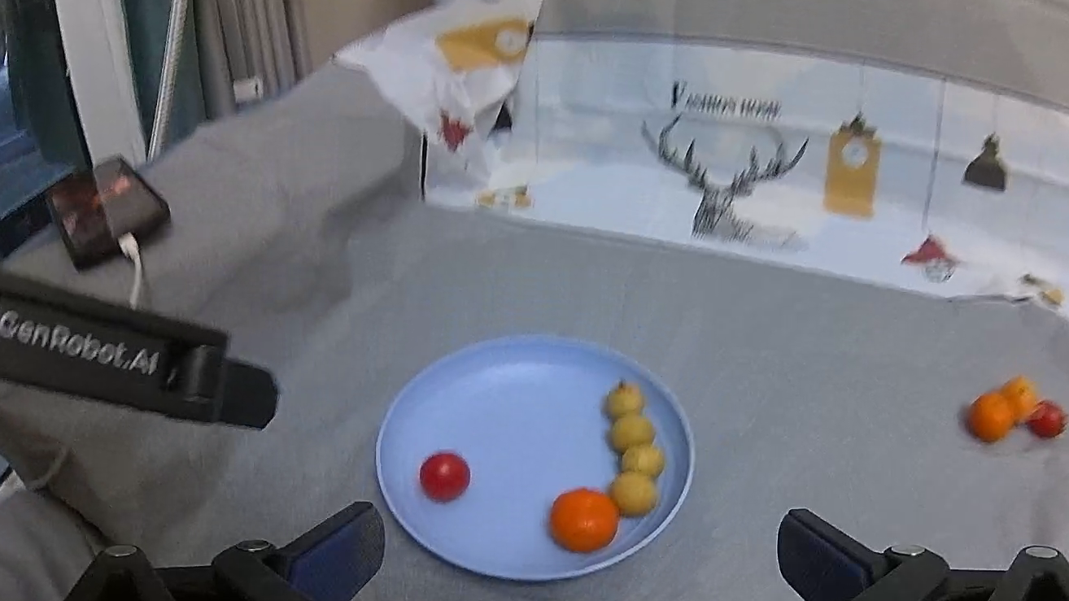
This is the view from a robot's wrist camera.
<question>how wide would u say the blue plate is
(in inches) A rough figure will do. Spell it out.</question>
<answer>Eight inches.</answer>
<question>Could you tell me whether the orange at pixel (585, 517) would fit into a gap 2.6 inches wide? True or false?</question>
<answer>True.</answer>
<question>Is it the blue plate or the orange at pixel (585, 517) that's closer to the camera?</question>
<answer>The orange.</answer>
<question>In the actual world, the orange at pixel (585, 517) is how far from the blue plate at pixel (517, 403)? (in inches) A rough figure will do. Spell it out.</question>
<answer>Five inches.</answer>
